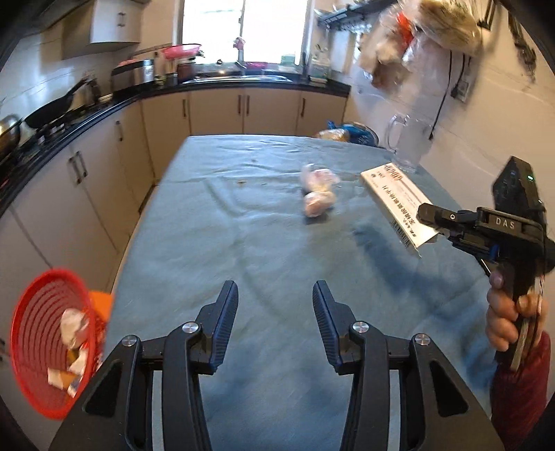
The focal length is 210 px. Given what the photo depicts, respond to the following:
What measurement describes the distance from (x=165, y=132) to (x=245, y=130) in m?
0.58

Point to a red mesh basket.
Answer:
[52,343]

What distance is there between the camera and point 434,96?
20.32 inches

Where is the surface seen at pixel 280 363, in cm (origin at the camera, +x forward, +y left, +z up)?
(16.2, -0.4, -11.6)

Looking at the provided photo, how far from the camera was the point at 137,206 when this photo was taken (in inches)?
48.35

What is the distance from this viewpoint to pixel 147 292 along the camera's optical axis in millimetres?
191

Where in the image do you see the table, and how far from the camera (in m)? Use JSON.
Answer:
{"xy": [243, 243], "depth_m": 0.258}

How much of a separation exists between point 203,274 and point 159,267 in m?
0.06

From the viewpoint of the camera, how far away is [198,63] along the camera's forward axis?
1.27 meters

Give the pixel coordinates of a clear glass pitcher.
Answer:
(409, 142)

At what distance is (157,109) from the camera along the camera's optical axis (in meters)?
1.10

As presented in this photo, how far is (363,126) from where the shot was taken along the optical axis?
2.860 ft

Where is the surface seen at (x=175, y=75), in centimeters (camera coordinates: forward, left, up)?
(100.6, 66.3, 102.7)

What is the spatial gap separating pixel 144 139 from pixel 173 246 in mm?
1436

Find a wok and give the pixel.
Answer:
[52, 111]

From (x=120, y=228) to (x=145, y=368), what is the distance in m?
1.27

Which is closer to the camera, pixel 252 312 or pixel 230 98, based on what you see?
pixel 252 312

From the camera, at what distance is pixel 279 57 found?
1396 millimetres

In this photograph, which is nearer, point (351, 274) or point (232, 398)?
point (232, 398)

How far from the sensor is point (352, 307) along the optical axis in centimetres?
20.9

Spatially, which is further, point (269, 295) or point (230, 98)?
point (230, 98)
